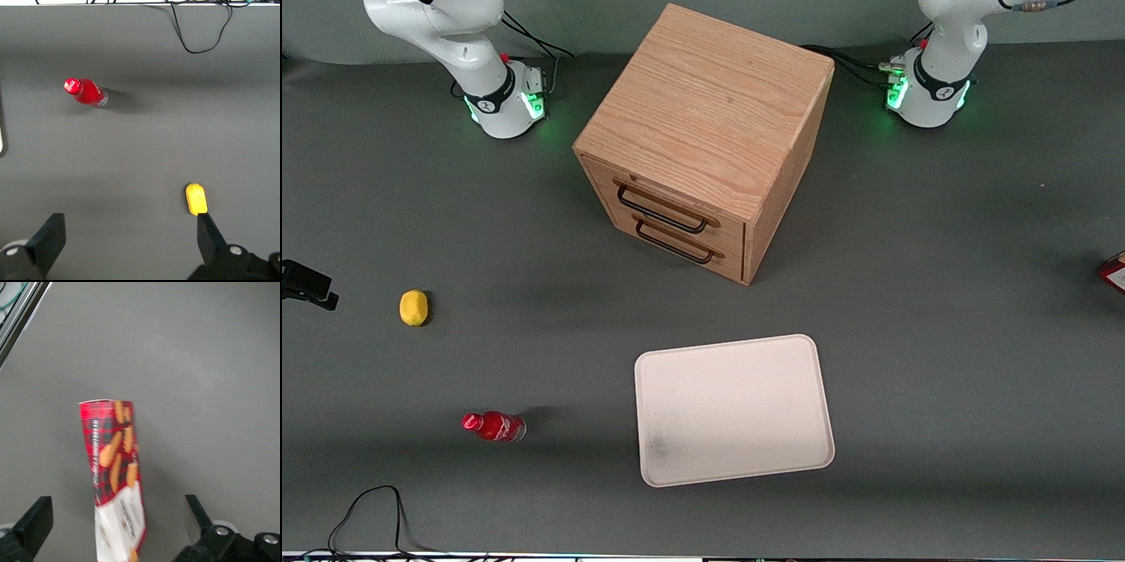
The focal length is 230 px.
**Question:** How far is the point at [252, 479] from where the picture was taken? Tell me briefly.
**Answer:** Estimated at 34.3 centimeters.

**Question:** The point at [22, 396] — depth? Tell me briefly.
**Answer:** Around 40.0 centimeters.

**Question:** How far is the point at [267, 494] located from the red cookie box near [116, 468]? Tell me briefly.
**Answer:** Somewhere around 23.0 centimeters.

